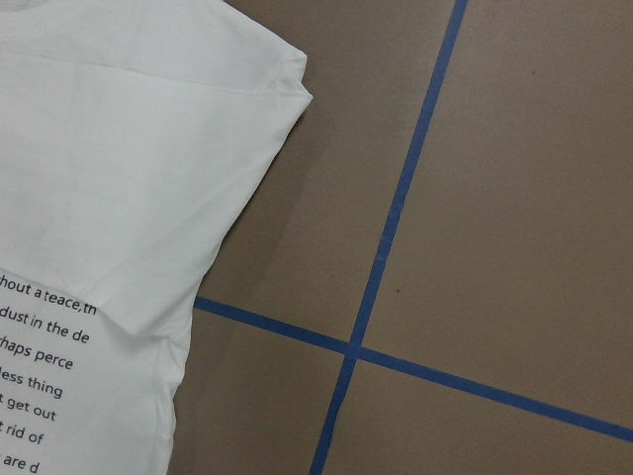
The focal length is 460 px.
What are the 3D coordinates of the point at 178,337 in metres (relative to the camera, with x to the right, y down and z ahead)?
(-0.111, 0.081, 0.365)

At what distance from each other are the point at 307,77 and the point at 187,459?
0.326 metres

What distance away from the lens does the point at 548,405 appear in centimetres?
36.5

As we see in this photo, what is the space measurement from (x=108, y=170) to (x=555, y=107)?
0.375 meters

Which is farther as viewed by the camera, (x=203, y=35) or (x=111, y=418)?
(x=203, y=35)

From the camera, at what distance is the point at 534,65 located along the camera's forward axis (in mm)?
383

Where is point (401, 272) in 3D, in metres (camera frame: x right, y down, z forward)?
(0.068, 0.030, 0.372)

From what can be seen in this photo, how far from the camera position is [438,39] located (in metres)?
0.385

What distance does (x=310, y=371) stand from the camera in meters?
0.368

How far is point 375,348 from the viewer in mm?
368

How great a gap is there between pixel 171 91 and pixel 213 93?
3.5 centimetres

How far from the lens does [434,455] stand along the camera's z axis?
363mm

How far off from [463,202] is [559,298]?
10.9 centimetres

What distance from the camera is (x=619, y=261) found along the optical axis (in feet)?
1.218

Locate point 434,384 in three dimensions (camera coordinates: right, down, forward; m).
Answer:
(0.094, 0.119, 0.366)

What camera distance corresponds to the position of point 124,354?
0.366m

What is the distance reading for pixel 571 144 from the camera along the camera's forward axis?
37.8 cm

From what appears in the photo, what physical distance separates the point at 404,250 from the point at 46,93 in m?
0.326

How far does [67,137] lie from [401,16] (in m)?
0.297
